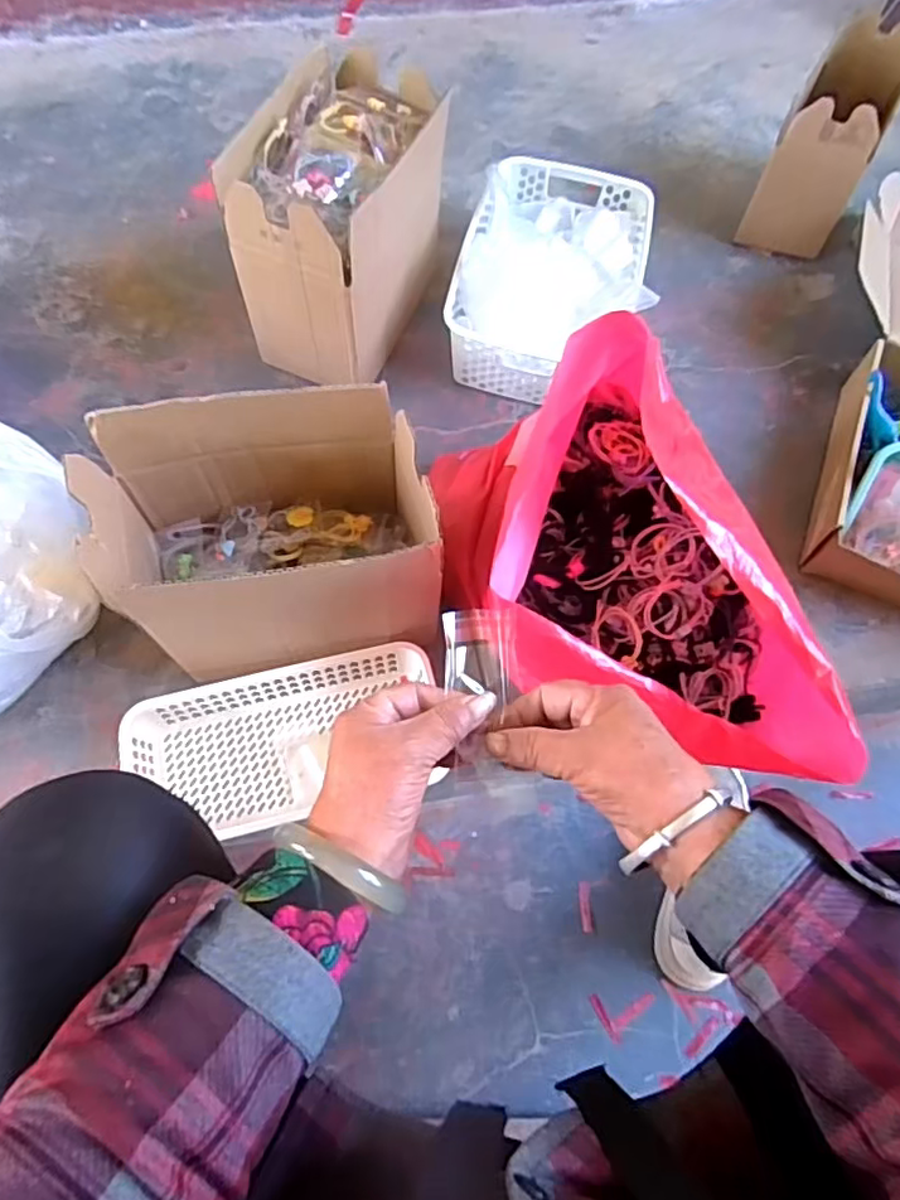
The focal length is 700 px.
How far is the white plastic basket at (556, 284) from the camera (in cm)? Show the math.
Edge pixels: (537, 158), (537, 404)
Actual size ≈ 28.6 cm
Size in pixels = 404 - 158 = 246 px
Depth = focal length · actual size / size in pixels = 700 · 28.6 / 246 = 81.4 cm
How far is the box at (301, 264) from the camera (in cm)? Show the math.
Edge pixels: (324, 48), (324, 385)
Actual size ≈ 36.0 cm
Size in pixels = 385 - 48 = 337 px
Depth = focal length · actual size / size in pixels = 700 · 36.0 / 337 = 74.8 cm
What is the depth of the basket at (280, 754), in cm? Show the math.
Edge pixels: (119, 755), (434, 680)
Actual size ≈ 28.9 cm
Size in pixels = √((434 - 119)² + (755 - 680)²) = 324 px
Depth = focal length · actual size / size in pixels = 700 · 28.9 / 324 = 62.4 cm
